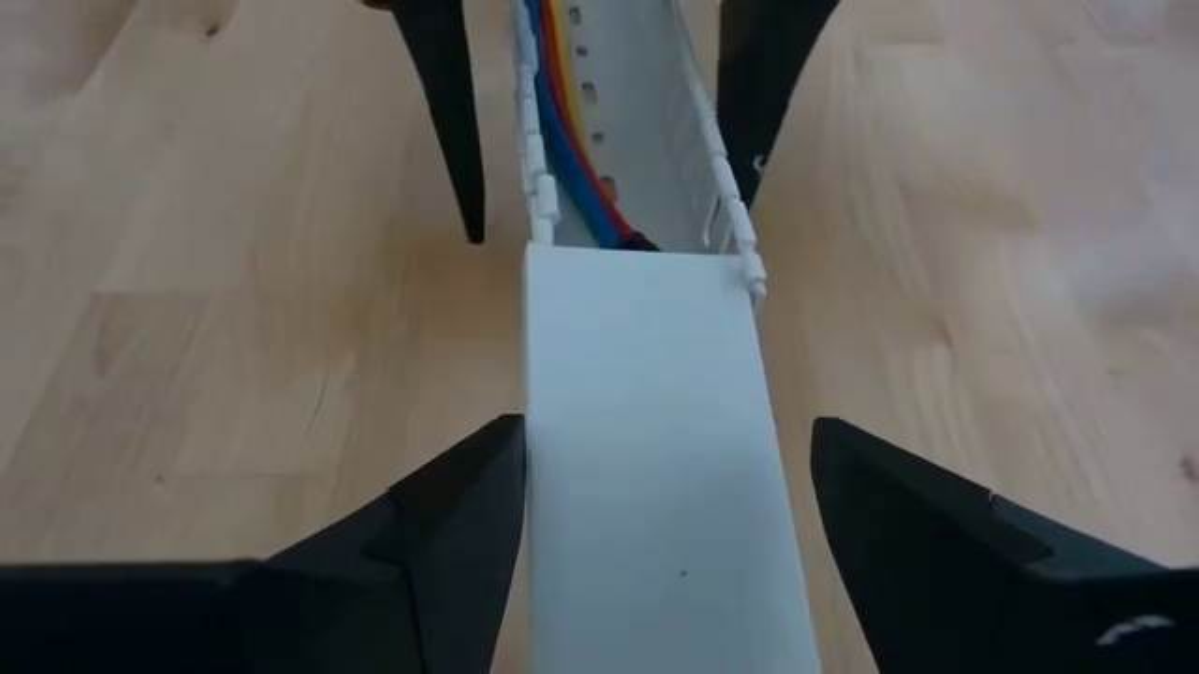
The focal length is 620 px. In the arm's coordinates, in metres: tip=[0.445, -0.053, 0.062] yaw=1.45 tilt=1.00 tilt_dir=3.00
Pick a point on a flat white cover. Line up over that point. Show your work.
Flat white cover: at (647, 468)
Spot straight below the gripper: (668, 446)
Error right in the image: about -0.004 m
Error up in the image: about -0.006 m
Image right, in the arm's axes = (cos(yaw), sin(yaw)) = (cos(1.45), sin(1.45)) = (0.121, 0.993)
Image up, in the arm's axes = (-sin(yaw), cos(yaw)) = (-0.993, 0.121)
Move = error right * image right + error up * image up = -0.004 * (0.121, 0.993) + (-0.006) * (-0.993, 0.121) = (0.005, -0.005) m
New position = tip + move = (0.445, -0.053) + (0.005, -0.005) = (0.450, -0.058) m
Distance to move = sqrt(0.005^2 + (-0.005)^2) = 0.007 m
Already lined up (within 0.02 m)? 0.007 < 0.02, so yes
